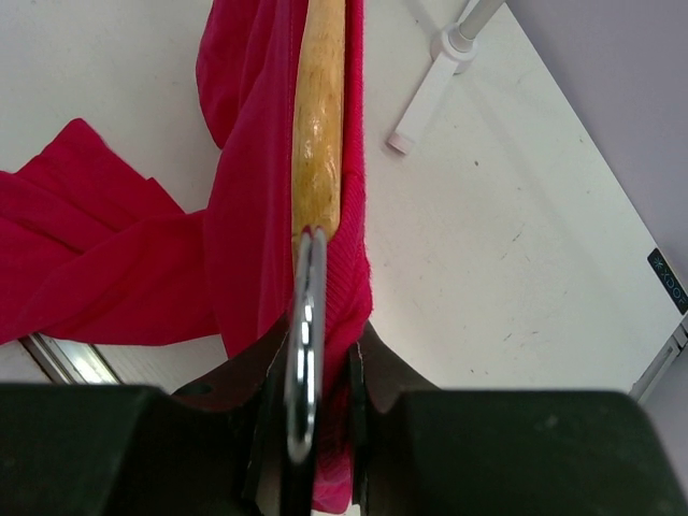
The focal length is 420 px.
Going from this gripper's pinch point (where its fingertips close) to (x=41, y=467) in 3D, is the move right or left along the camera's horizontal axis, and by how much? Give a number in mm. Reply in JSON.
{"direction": "left", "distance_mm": 16}

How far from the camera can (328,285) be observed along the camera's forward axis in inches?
3.94

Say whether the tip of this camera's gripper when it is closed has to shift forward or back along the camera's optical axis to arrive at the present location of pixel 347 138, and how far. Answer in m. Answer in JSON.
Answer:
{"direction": "back", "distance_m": 0.040}

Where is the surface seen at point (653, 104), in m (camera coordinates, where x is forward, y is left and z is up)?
(0.562, -0.417, 0.216)

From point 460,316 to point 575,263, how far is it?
21.1cm

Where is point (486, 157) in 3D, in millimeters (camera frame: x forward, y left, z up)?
(564, -191, 144)

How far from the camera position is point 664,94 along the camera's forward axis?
54.6 centimetres

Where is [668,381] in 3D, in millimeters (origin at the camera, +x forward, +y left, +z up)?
(645, -502, -181)

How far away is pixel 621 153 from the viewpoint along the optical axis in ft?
2.060

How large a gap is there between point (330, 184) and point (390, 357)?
0.139ft

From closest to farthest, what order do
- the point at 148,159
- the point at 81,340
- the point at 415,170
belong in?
the point at 81,340
the point at 148,159
the point at 415,170

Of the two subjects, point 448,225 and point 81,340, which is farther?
point 448,225

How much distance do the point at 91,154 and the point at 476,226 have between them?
43.7 cm

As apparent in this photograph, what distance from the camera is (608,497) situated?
3.0 cm

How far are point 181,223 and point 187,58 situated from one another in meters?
0.193

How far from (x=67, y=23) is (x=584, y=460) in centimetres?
54.1

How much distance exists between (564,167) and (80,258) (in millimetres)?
620

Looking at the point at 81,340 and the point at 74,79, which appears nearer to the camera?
the point at 81,340

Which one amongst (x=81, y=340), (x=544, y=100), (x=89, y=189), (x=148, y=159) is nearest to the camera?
(x=81, y=340)

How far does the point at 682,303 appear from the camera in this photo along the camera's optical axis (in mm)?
656

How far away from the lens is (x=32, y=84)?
0.391 meters

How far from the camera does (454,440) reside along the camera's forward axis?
0.032 metres

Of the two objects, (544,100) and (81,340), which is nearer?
(81,340)

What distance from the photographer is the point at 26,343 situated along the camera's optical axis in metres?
0.357

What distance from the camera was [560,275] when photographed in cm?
57.7

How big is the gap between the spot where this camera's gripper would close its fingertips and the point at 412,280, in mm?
358

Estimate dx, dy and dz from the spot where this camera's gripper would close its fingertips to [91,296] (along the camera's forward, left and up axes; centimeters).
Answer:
(20.1, 20.6, -1.0)
